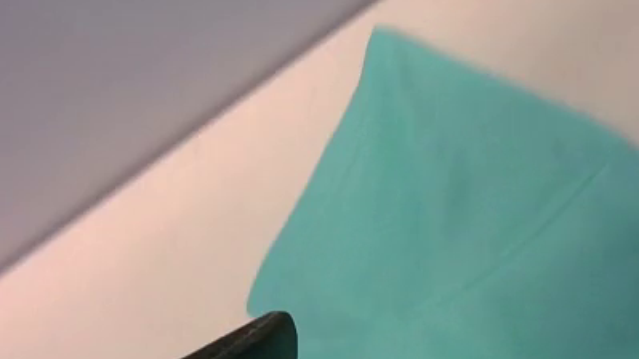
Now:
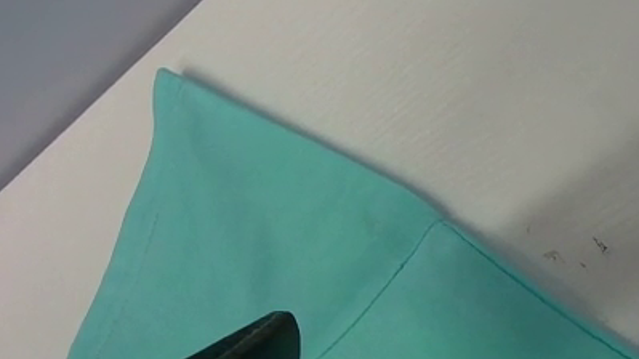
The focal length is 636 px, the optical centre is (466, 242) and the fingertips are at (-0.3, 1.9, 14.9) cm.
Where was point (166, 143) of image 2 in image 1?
[372, 90]
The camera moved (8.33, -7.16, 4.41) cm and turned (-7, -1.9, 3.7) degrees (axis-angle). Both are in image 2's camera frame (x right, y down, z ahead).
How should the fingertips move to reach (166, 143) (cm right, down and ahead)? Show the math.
In image 1: (372, 90)
Lens distortion: small
With the camera's turn undone = (372, 90) rotated by (7, 1.9, -3.7) degrees = (378, 12)
Parallax in x = 378 - 166 = 212 px
Pixels from centre = 378 - 466 = -88 px
Depth = (focal length * move right - pixels from centre * move ahead) / parallax = (636 * 8.33 - (-88) * 4.41) / 212 = (5297.88 - (-388.08)) / 212 = 5685.96 / 212 = 26.8 cm
Right of the camera = (x - centre x) * depth / focal length = (166 - 466) * 26.8 / 636 = -12.6 cm
Down from the camera = (y - centre y) * depth / focal length = (143 - 242) * 26.8 / 636 = -4.2 cm
From the fingertips = (right, down, depth) - fingertips = (-12.6, -4.2, 26.8) - (-0.3, 1.9, 14.9) = (-12.3, -6.1, 11.9) cm
If I closed now, would that point be between the fingertips? no
